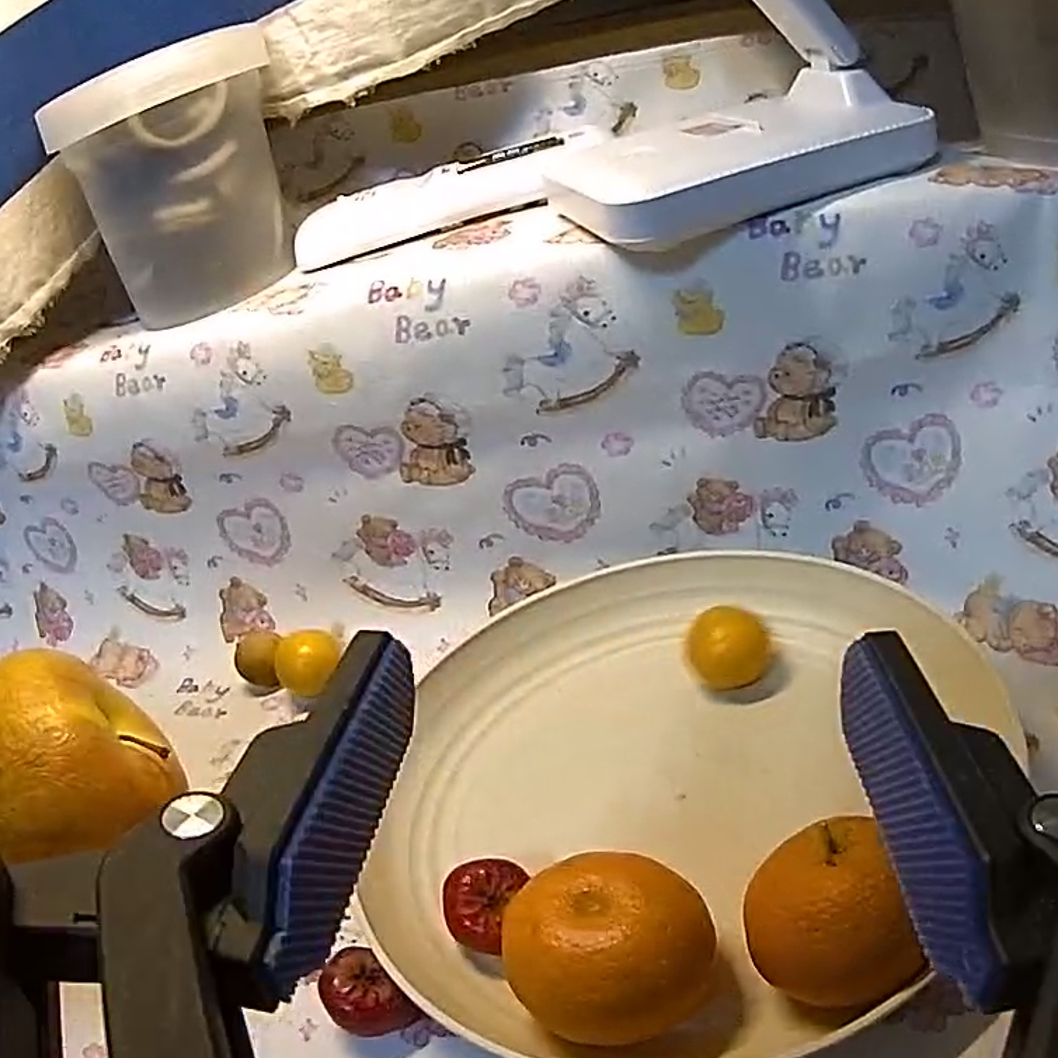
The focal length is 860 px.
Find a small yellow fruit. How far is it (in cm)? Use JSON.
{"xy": [726, 644], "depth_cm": 27.3}
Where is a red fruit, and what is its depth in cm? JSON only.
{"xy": [476, 891], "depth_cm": 19.8}
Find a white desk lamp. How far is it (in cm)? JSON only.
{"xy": [835, 132], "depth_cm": 26.8}
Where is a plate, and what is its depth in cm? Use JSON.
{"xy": [561, 734], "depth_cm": 27.2}
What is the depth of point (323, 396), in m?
0.301
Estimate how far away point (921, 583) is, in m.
0.303
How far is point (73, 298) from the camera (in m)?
0.352
